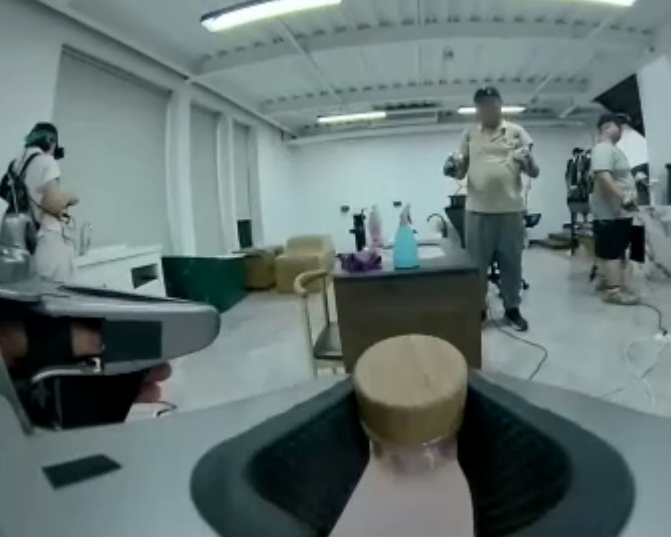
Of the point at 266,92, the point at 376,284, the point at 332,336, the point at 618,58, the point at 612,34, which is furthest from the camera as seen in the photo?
the point at 266,92

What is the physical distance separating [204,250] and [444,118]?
13.615 feet

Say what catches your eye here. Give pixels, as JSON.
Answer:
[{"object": "small container", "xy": [392, 518]}, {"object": "round wooden lid", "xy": [408, 386]}]

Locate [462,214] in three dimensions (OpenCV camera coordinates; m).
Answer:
(1.303, -0.549, 2.889)

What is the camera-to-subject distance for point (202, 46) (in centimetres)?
277.1

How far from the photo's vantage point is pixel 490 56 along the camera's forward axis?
2834 mm

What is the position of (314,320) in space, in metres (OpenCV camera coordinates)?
(-0.195, 0.471, 2.815)

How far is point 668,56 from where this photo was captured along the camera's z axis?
4.643 ft

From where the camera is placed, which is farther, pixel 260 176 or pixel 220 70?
pixel 260 176

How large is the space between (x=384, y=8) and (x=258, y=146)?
313.8cm

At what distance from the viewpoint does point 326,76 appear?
3672 millimetres

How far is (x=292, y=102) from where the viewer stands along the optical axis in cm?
442.7

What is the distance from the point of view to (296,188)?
519.0 cm

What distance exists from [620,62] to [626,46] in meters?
0.559

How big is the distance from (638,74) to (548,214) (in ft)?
8.958

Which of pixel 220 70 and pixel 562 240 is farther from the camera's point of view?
pixel 562 240

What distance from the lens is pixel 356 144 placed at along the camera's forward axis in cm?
474.5

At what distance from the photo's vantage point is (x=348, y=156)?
4827mm
